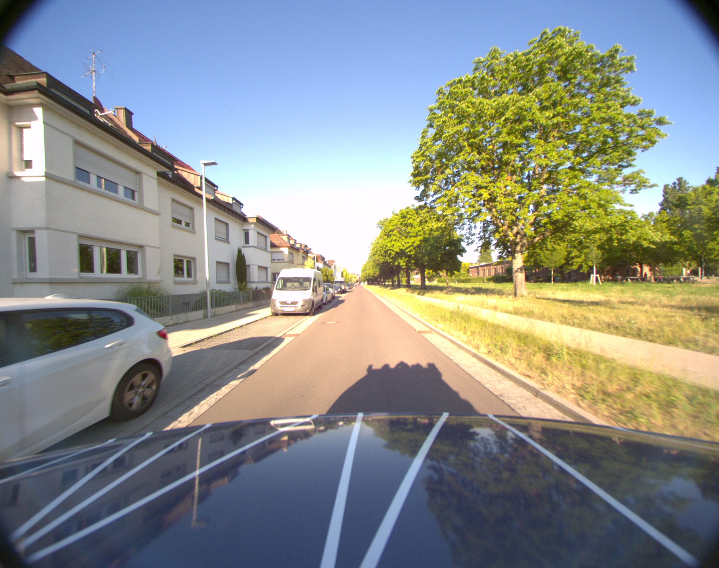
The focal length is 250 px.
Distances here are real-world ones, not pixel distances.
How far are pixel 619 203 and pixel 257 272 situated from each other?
75.4 ft

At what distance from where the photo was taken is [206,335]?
832 centimetres

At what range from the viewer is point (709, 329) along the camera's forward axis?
6.55 m

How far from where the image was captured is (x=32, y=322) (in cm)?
243

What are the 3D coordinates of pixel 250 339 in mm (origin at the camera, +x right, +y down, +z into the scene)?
(-3534, 1669, 8048)

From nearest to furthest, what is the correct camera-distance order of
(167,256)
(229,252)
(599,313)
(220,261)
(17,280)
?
(17,280)
(599,313)
(167,256)
(220,261)
(229,252)

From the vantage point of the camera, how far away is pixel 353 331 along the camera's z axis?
29.4 feet

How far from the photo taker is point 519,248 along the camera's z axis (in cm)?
1269

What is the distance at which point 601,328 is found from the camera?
7141mm

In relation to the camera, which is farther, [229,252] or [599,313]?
[229,252]

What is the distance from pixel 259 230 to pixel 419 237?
17.3 meters

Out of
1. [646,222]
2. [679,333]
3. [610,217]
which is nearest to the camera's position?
[679,333]

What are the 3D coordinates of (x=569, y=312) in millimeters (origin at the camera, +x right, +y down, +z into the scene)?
(8184, 992, 9910)

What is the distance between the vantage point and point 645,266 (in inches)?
1571

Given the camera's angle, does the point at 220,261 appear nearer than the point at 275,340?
No

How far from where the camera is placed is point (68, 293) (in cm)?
786

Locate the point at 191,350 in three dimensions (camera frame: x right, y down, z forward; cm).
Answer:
(-446, 167, 664)

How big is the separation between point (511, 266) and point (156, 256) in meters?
16.9

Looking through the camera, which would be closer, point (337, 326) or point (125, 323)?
point (125, 323)

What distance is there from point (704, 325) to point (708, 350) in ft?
10.9

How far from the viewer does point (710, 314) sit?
8006mm

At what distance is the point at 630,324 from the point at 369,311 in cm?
1112

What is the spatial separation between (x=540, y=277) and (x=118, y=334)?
7192 cm
